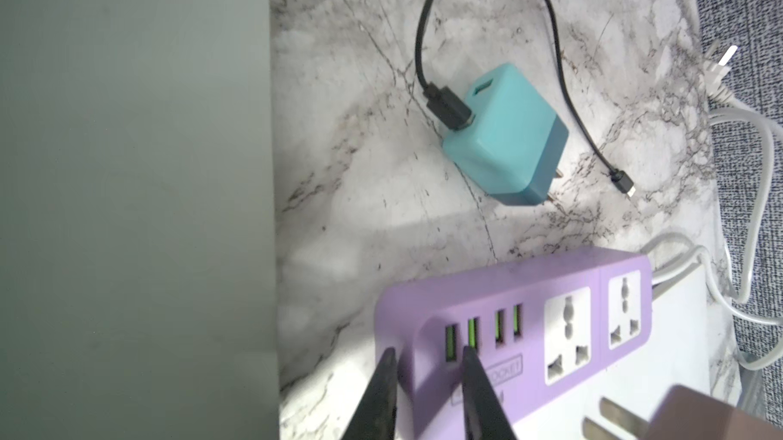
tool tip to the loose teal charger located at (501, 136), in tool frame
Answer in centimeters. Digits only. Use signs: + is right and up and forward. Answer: (2.9, 5.9, 4.0)
